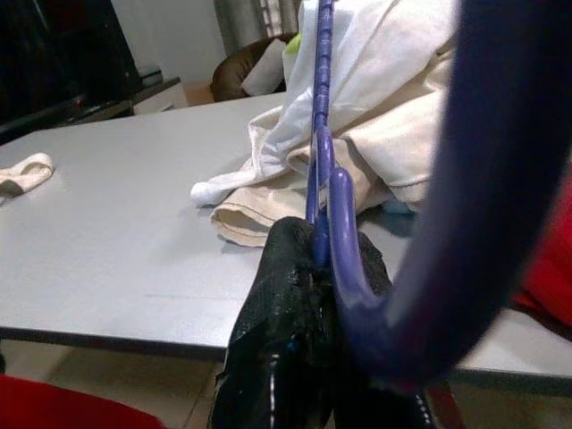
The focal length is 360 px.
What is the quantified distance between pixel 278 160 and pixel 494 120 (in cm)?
24.6

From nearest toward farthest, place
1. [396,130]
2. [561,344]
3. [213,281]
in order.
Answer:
[561,344]
[396,130]
[213,281]

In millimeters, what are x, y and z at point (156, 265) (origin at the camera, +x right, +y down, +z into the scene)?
(-120, 52, 338)

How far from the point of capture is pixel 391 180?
237mm

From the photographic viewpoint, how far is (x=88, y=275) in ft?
1.149

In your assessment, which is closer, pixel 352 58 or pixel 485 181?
pixel 485 181

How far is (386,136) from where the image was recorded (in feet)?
0.776

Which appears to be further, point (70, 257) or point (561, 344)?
point (70, 257)

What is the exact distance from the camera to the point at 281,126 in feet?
0.919

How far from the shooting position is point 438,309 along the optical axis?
0.064m

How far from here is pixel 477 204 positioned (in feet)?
0.206

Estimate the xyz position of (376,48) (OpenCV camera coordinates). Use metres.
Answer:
(0.061, -0.108, 0.238)

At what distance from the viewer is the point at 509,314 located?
0.211 m

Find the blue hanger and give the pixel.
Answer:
[326, 179]

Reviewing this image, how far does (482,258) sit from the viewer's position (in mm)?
63

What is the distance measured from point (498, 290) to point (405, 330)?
0.018m

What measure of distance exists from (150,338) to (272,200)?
14.5 cm

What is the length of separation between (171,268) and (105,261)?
0.087 meters
